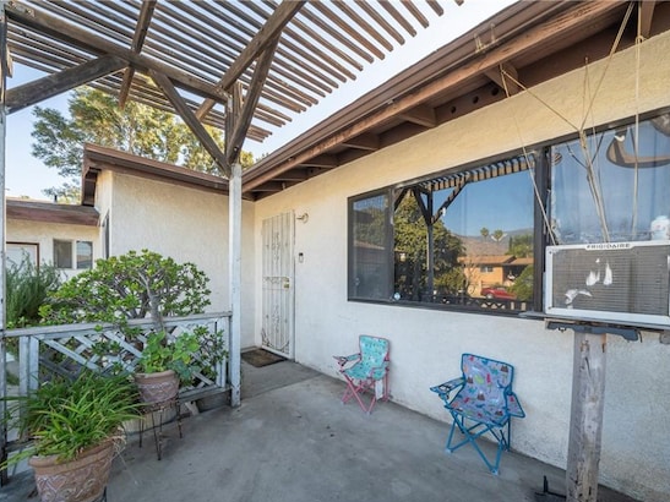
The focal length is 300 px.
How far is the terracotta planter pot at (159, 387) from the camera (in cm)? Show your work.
Endpoints: (134, 381), (179, 381)
True size ≈ 38.0 cm
Size in the image = 179 − 134 = 45 px
Depth = focal length × true size ÷ size in the image = 300 × 38.0 ÷ 45 = 253.3 cm
